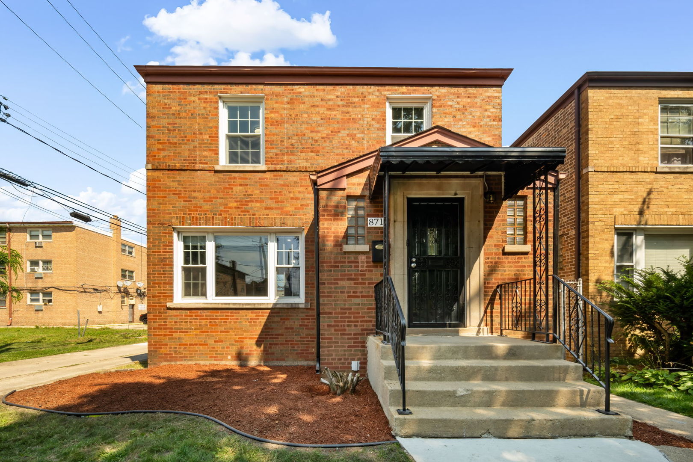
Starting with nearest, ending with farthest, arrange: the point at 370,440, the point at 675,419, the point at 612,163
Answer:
the point at 370,440
the point at 675,419
the point at 612,163

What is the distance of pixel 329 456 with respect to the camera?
371 cm

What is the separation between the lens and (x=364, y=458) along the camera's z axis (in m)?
3.64

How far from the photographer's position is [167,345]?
26.4 ft

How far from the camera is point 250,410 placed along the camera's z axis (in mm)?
4980

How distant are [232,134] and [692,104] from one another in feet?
30.8

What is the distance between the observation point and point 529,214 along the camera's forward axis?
24.2 ft

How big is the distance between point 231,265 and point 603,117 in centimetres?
797

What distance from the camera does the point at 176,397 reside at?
18.4ft

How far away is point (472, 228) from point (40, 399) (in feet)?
23.0

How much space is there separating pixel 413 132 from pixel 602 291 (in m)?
4.82

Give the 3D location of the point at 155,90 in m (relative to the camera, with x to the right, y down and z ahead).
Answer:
(-3.88, -2.84, 8.36)

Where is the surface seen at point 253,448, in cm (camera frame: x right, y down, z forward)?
(-88, 206, 389)

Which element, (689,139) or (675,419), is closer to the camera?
(675,419)

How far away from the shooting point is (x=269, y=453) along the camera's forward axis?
3783 mm

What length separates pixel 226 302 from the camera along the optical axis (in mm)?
8188

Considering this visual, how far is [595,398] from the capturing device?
14.8 ft

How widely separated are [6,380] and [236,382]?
460 centimetres

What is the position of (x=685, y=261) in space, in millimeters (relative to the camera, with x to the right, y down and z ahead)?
(6312, 569, 7668)

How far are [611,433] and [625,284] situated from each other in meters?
4.91

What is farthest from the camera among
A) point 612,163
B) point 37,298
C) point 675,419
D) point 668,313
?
point 37,298

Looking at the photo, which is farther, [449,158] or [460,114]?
[460,114]

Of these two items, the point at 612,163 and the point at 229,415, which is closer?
the point at 229,415
